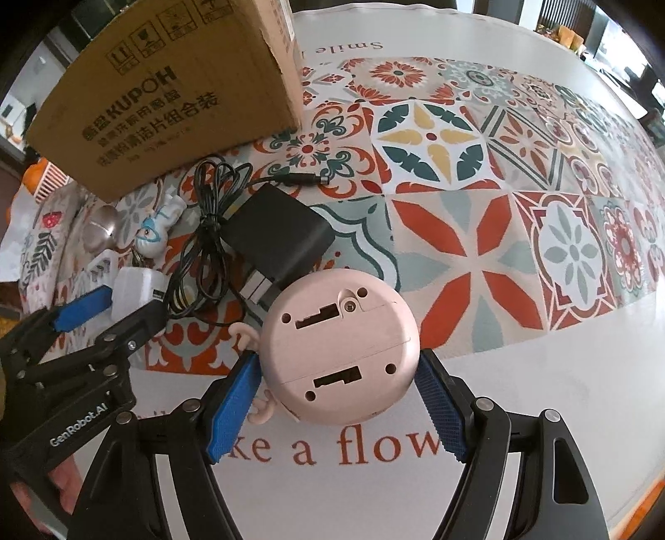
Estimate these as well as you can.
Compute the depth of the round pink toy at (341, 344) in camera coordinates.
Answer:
It's about 99 millimetres away.
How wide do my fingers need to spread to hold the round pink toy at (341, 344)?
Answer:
67 millimetres, roughly.
